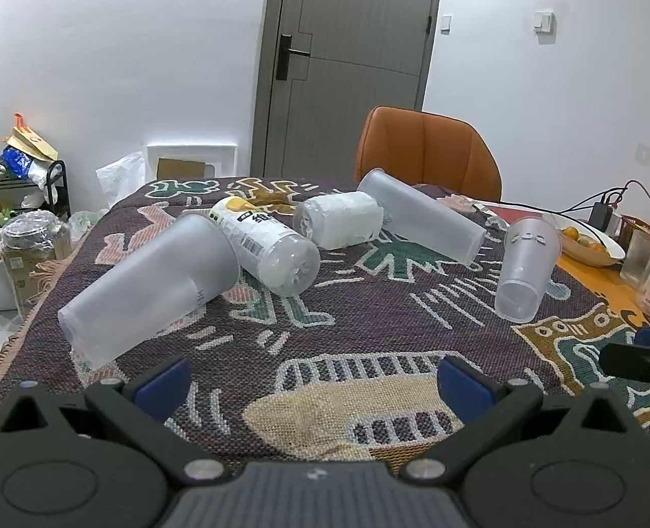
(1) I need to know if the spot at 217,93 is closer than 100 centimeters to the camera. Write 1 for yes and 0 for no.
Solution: 0
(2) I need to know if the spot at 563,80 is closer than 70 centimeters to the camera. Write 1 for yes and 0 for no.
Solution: 0
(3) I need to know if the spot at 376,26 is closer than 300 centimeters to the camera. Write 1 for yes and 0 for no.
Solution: 1
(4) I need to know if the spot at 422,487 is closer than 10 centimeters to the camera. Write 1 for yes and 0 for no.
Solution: 1
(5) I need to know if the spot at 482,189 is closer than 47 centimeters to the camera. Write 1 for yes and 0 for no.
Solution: 0
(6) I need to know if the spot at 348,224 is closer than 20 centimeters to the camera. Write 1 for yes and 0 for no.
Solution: 0
